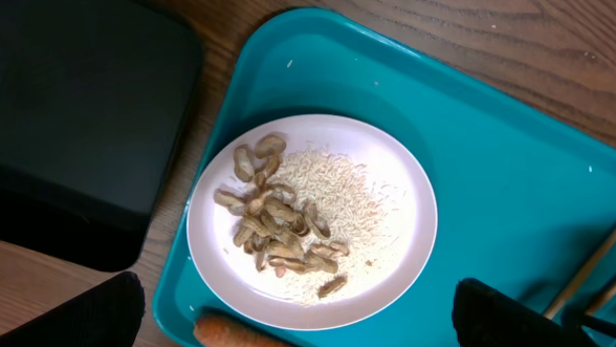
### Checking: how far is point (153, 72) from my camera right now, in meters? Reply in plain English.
In this image, the depth of point (153, 72) is roughly 0.224 meters.

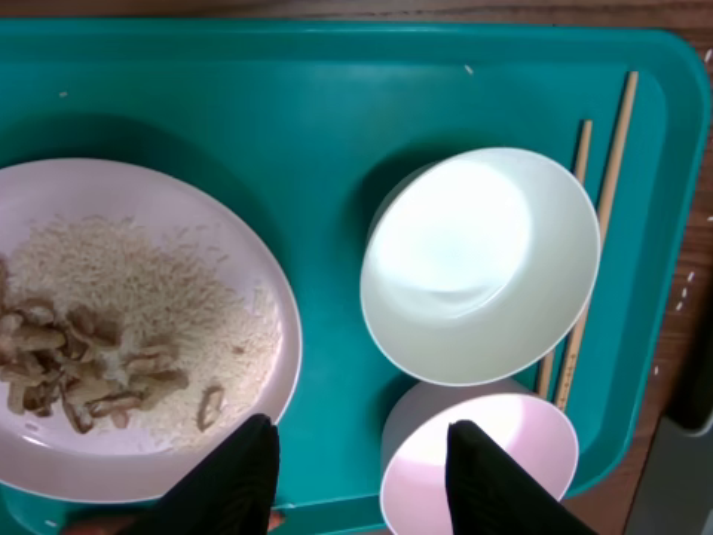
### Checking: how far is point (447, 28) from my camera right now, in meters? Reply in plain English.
In this image, the depth of point (447, 28) is roughly 0.217 meters.

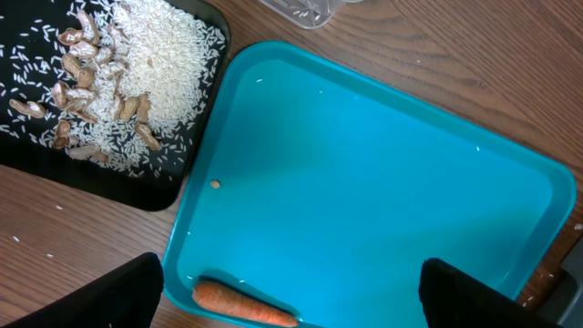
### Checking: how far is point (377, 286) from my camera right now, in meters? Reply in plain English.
In this image, the depth of point (377, 286) is roughly 0.355 meters.

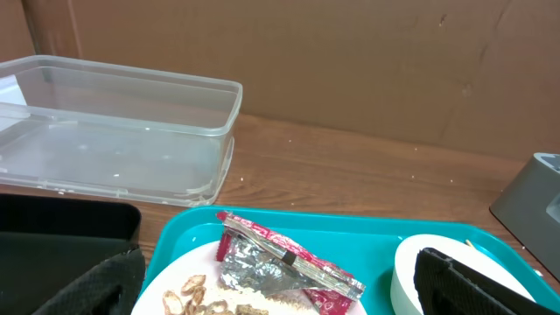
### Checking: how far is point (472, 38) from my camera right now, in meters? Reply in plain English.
In this image, the depth of point (472, 38) is roughly 0.517 meters.

